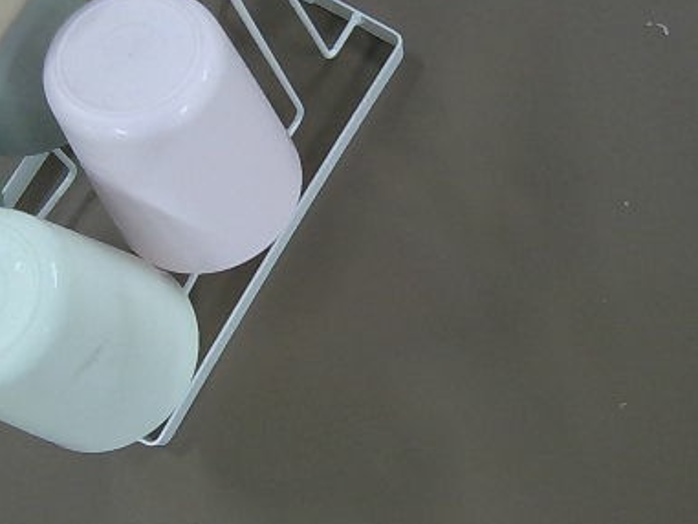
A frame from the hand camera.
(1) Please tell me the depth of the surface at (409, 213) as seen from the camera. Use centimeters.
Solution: It's 40.0 cm away.
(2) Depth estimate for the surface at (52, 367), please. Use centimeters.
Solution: About 25.3 cm from the camera.
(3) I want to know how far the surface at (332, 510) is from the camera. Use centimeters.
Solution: Around 37.5 cm.
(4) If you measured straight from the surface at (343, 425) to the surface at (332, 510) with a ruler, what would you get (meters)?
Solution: Straight line: 0.037 m.
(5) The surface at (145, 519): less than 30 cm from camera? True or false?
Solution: False
